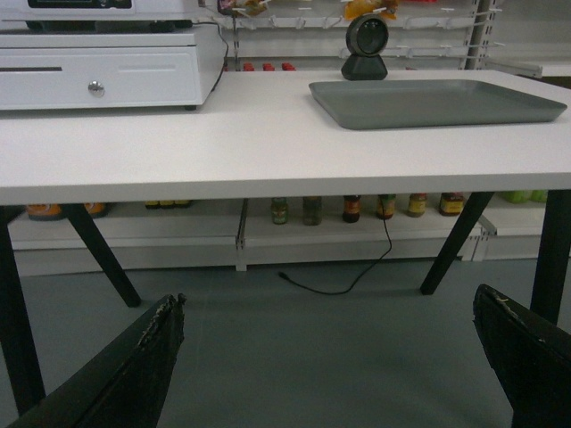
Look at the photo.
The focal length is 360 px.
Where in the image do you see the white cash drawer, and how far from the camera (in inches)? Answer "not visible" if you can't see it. (99,75), 21 inches
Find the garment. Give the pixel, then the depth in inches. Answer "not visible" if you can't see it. not visible
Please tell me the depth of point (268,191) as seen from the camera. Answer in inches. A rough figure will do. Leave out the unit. 15
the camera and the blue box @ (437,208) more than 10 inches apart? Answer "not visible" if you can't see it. not visible
